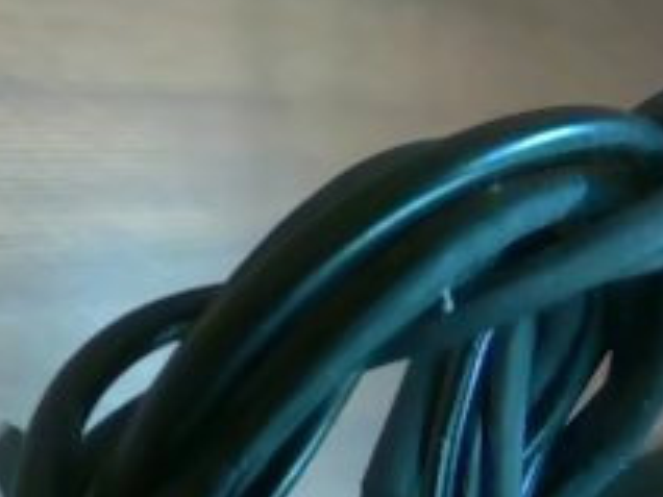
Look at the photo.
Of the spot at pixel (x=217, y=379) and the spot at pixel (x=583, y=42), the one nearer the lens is the spot at pixel (x=217, y=379).
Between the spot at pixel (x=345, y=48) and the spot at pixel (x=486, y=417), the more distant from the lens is the spot at pixel (x=345, y=48).
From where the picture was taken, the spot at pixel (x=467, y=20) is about 20.0 in away.
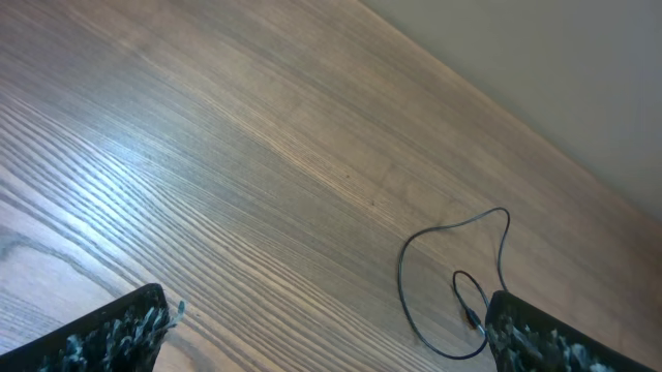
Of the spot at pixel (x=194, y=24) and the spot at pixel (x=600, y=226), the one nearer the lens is the spot at pixel (x=194, y=24).
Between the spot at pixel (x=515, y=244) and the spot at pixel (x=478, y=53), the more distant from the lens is the spot at pixel (x=478, y=53).
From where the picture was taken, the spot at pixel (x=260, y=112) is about 18.2 in away.
